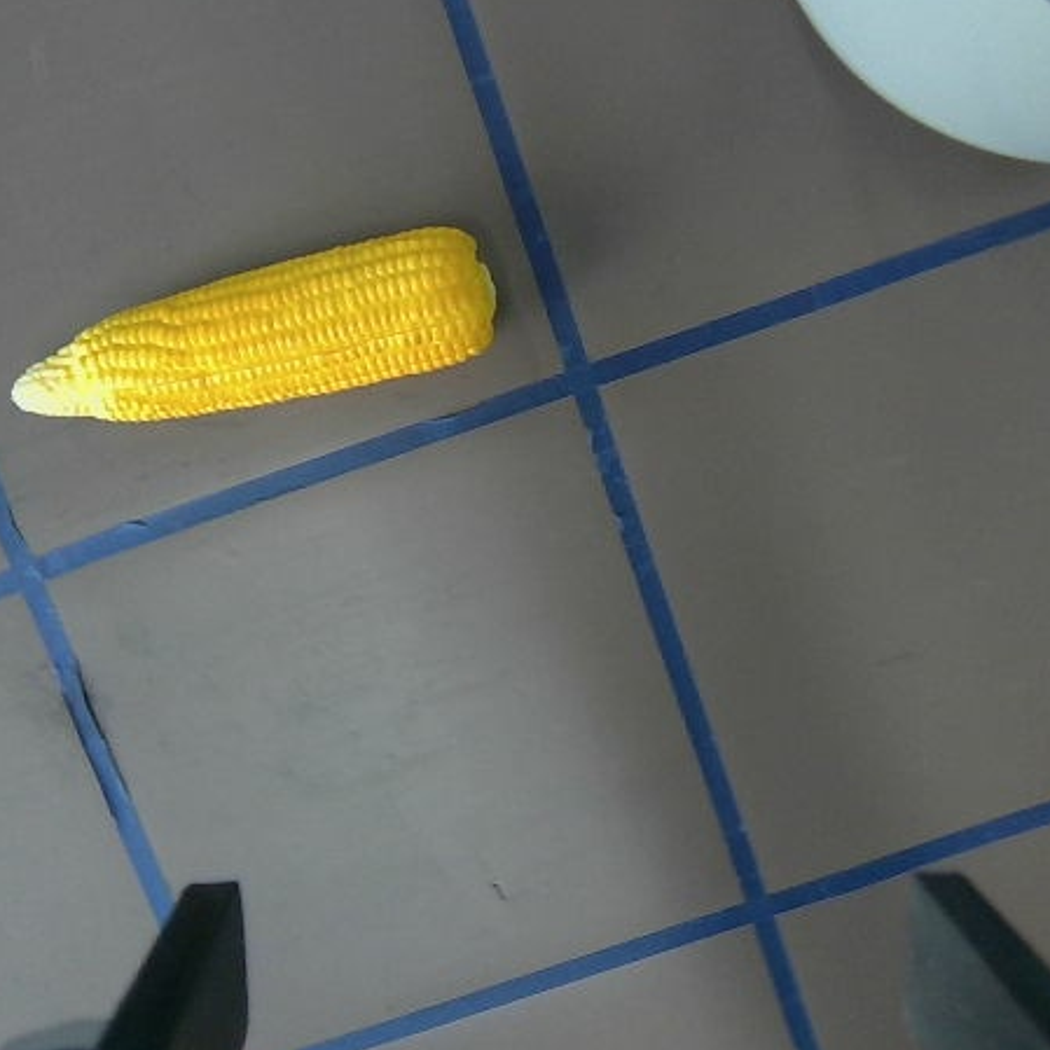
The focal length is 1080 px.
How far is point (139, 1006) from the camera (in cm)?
11.4
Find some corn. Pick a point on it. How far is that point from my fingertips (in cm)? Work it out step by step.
Where the fingertips would meet: pixel (564, 902), depth: about 16.0 cm
Corn: pixel (398, 305), depth: about 38.3 cm
Forward = object depth - fingertip depth = 38.3 - 16.0 = 22.3 cm
Right of the fingertips: about -4.2 cm
Down from the fingertips: about -13.0 cm
Total distance = sqrt(forward^2 + right^2 + down^2) = sqrt(22.3^2 + (-4.2)^2 + (-13.0)^2) = 26.2 cm
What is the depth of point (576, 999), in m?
0.468
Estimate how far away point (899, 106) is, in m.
0.389
